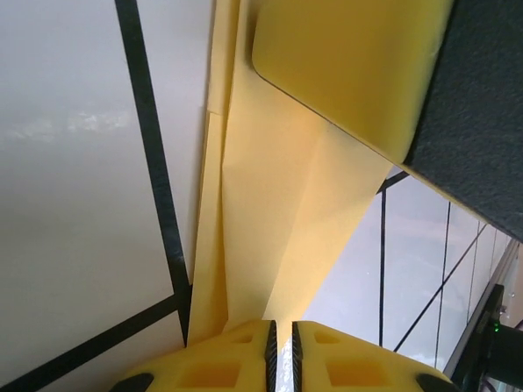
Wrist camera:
| gripper-frame up/down to the paper at (297, 185) (centimetres) | up: 3.4 |
| the paper at (297, 185) forward distance from tips along the approach axis (centimetres) | 2.5 |
